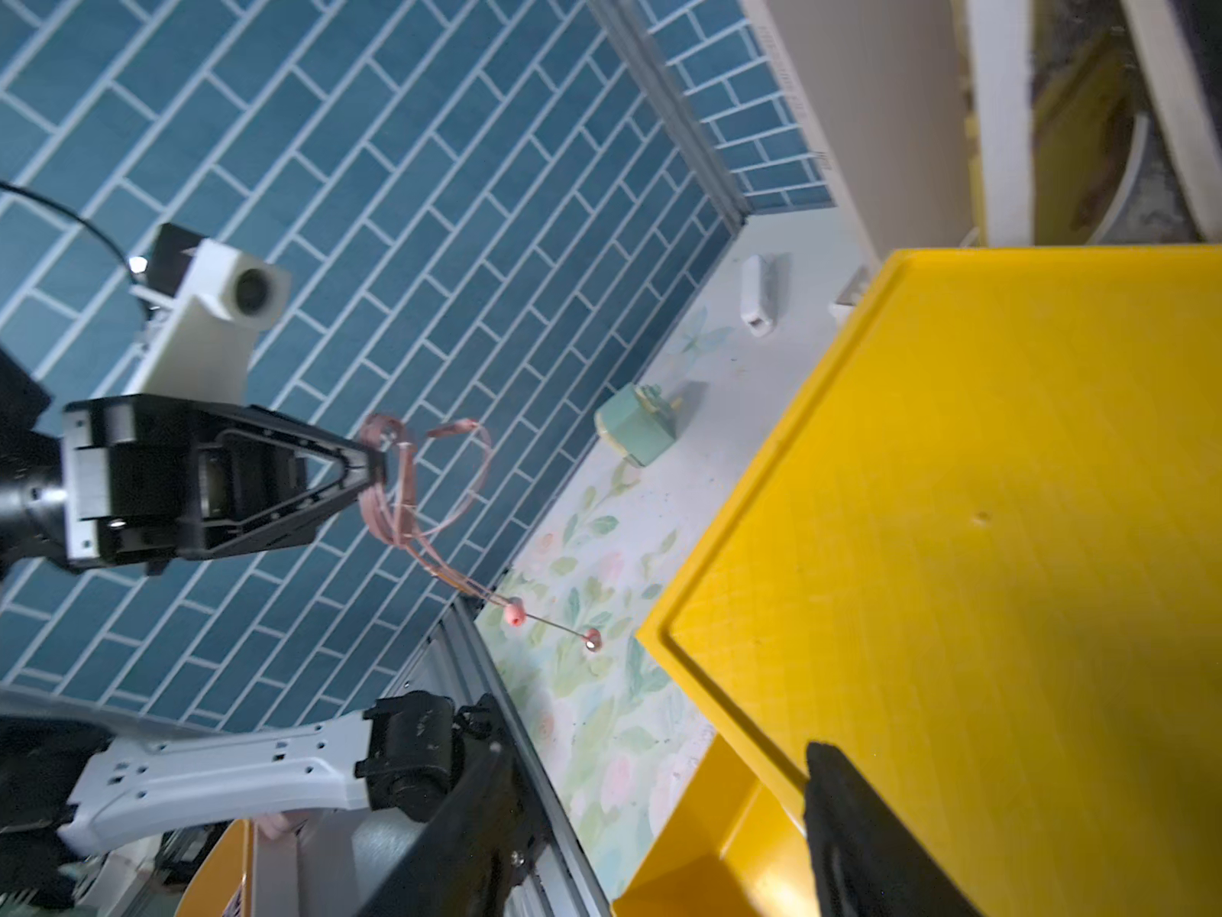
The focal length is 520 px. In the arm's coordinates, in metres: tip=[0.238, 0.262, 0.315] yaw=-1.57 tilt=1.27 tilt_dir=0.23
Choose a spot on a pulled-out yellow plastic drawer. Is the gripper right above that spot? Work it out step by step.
Pulled-out yellow plastic drawer: pixel (1027, 575)
Spot straight below the gripper: (829, 842)
Error right in the picture ≈ 0.073 m
Error up in the picture ≈ 0.053 m
Picture right, in the arm's axes = (cos(yaw), sin(yaw)) = (cos(-1.57), sin(-1.57)) = (0.001, -1.000)
Picture up, in the arm's axes = (-sin(yaw), cos(yaw)) = (1.000, 0.001)
Move = error right × picture right + error up × picture up = 0.073 × (0.001, -1.000) + 0.053 × (1.000, 0.001) = (0.053, -0.073) m
Target = tip + move = (0.238, 0.262) + (0.053, -0.073) = (0.291, 0.189) m
Length of the move = √(0.053² + (-0.073)²) = 0.090 m
Lined up (within 0.02 m)? 0.090 ≥ 0.02, so no
